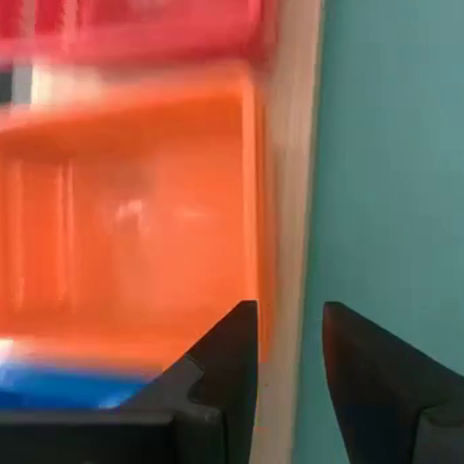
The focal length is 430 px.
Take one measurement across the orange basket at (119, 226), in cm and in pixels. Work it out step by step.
Real size ~ 13.0 cm
Opposite edges: (104, 98), (126, 368)
Size in the image = sqrt((126 - 104)**2 + (368 - 98)**2) = 271 px
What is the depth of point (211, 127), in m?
0.229
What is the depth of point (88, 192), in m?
0.279
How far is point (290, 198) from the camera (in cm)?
23.6
